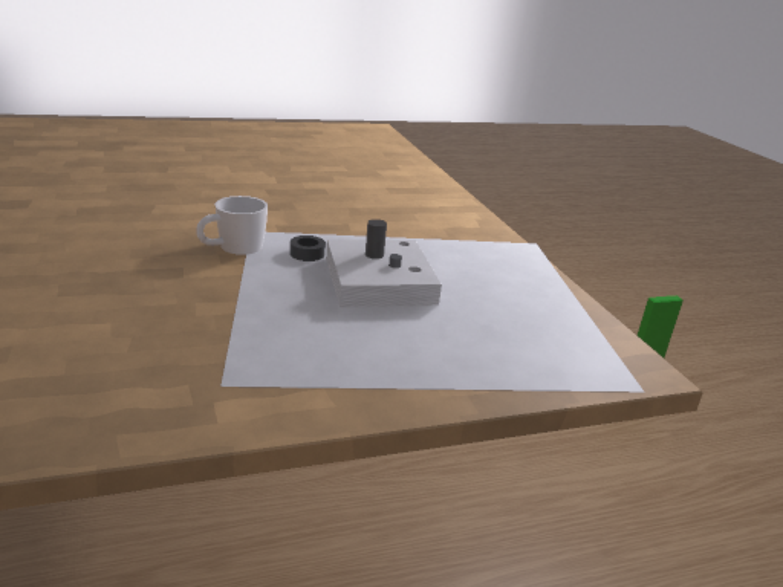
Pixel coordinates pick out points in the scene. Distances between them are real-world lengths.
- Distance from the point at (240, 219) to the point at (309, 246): 10.3 cm
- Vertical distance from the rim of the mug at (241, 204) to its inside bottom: 6.2 cm
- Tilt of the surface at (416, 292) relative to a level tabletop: 87°
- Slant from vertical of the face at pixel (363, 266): 90°
